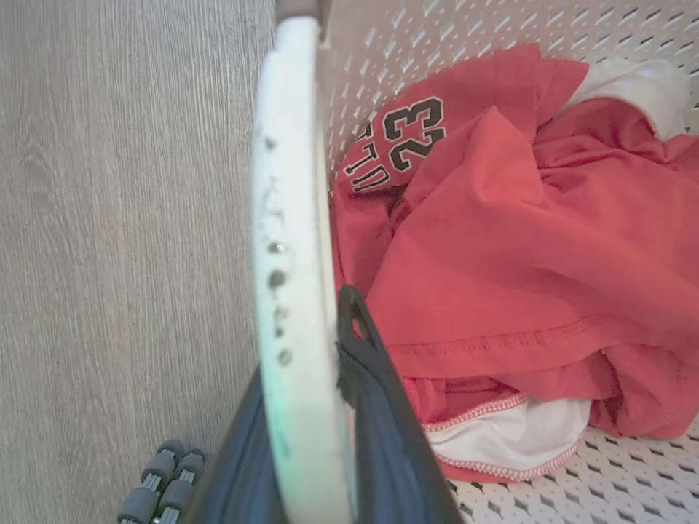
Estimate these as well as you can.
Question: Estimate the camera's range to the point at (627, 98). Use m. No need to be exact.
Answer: 0.17 m

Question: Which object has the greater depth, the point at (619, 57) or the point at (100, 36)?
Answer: the point at (100, 36)

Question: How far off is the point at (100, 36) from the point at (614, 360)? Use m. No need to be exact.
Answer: 0.50 m

